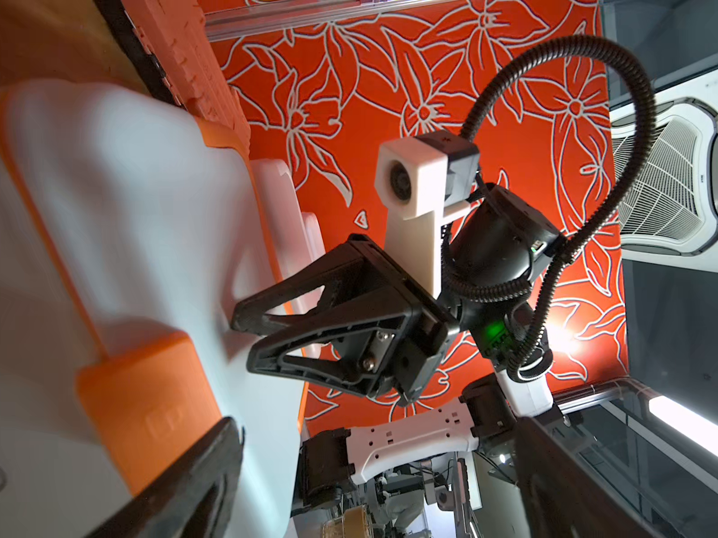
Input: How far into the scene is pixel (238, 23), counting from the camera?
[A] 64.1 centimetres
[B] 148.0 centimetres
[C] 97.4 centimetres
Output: A
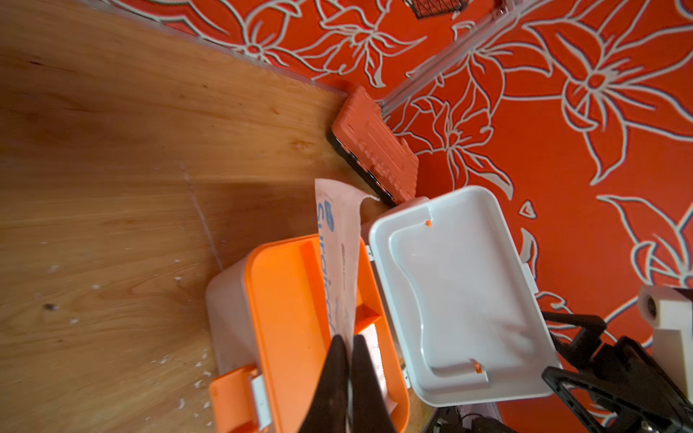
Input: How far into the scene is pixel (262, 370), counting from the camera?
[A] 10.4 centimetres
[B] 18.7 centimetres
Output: B
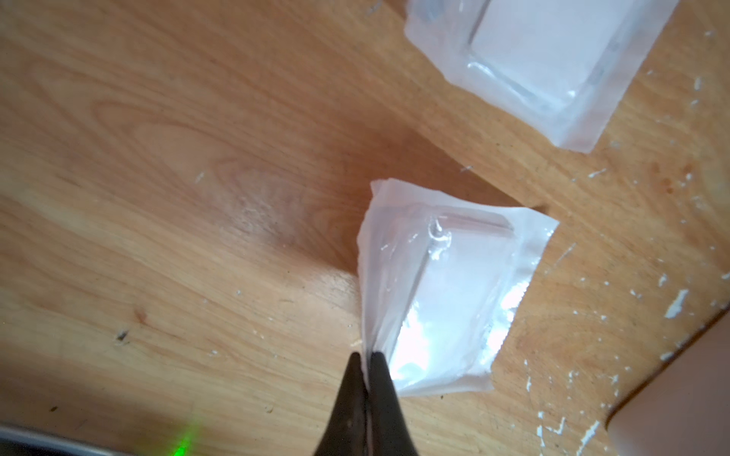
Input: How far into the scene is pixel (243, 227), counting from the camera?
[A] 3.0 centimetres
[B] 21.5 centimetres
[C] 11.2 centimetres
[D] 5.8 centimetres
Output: C
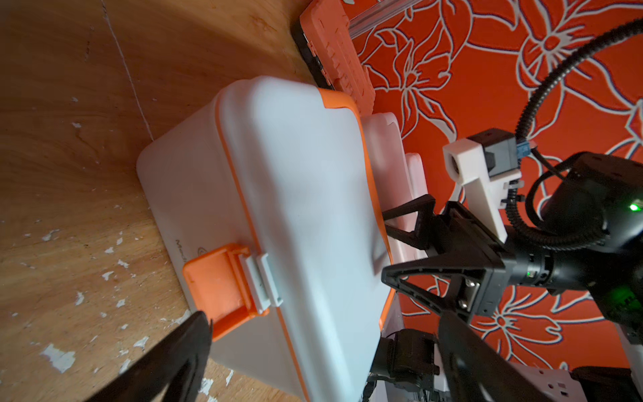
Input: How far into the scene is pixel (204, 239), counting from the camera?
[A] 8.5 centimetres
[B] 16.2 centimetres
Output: B
